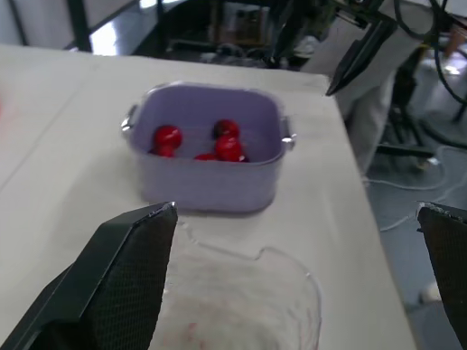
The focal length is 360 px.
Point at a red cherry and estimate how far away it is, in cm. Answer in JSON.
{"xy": [167, 135], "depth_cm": 39.1}
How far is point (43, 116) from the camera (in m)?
0.457
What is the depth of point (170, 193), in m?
0.336
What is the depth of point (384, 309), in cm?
29.7
